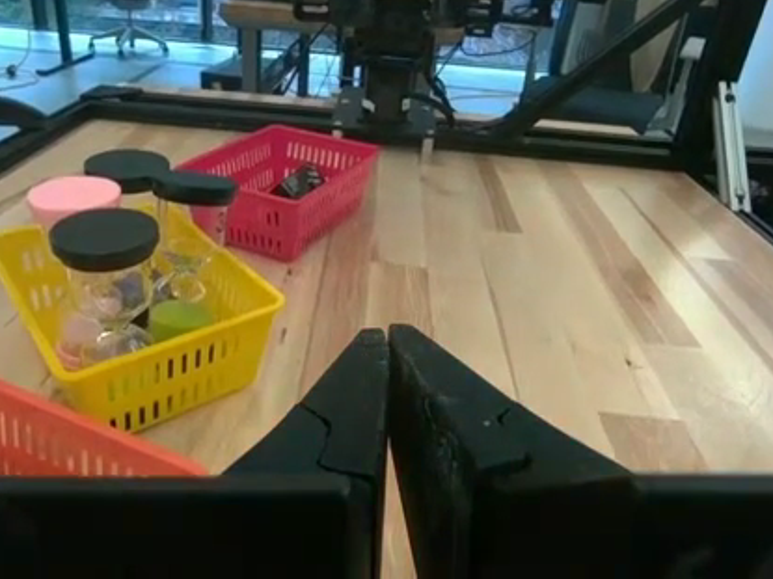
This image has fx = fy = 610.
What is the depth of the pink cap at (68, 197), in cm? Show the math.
True span ~ 4.3 cm
Edges: (30, 210), (116, 182)
Span in the image = sqrt((116 - 30)**2 + (210 - 182)**2) = 90 px
Depth = focal length * true span / span in the image = 610 * 4.3 / 90 = 29.1 cm
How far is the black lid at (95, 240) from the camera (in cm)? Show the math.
True span ~ 4.4 cm
Edges: (51, 240), (157, 240)
Span in the image = 157 - 51 = 106 px
Depth = focal length * true span / span in the image = 610 * 4.4 / 106 = 25.3 cm
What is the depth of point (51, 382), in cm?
32.5
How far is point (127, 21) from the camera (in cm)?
477.6
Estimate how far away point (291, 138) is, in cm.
57.0
